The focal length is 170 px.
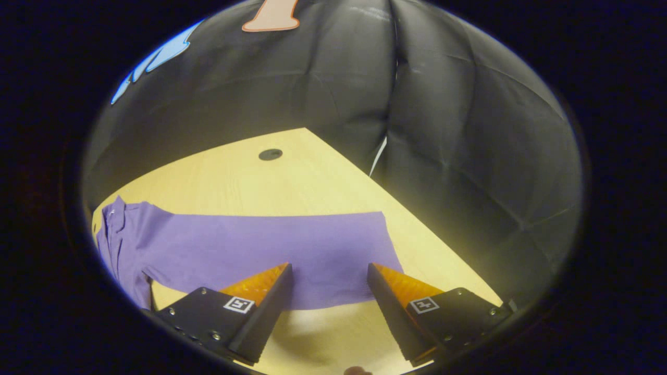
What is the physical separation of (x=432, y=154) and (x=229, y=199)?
1.752ft

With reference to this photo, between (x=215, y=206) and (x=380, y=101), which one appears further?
(x=380, y=101)

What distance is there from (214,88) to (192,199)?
1.082ft

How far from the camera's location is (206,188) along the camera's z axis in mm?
246

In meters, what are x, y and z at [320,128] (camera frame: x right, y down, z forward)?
(-0.046, -0.237, 0.516)

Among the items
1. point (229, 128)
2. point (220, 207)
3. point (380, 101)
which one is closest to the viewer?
point (220, 207)

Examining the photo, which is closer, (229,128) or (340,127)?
(229,128)

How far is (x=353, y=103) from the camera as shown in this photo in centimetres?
47.0

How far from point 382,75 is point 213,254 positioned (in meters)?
0.63

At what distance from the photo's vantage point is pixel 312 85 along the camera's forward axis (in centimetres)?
40.4

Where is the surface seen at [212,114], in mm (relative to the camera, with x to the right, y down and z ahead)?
(-334, -241, 322)

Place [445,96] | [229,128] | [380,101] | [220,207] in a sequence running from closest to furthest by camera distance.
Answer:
[220,207] → [445,96] → [229,128] → [380,101]

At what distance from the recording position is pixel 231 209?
0.21 m

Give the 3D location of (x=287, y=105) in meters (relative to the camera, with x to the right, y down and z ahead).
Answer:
(-0.140, -0.292, 0.429)

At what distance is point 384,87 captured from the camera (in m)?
0.44

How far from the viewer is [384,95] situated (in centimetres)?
45.8

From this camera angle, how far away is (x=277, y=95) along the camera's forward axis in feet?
1.28

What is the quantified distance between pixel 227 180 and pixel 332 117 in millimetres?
394

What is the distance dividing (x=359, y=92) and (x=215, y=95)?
1.405 ft

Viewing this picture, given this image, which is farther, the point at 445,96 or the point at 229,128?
the point at 229,128

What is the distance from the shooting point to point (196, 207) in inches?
8.26

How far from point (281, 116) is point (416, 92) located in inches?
16.36

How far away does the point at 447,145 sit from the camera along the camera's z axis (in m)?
0.39
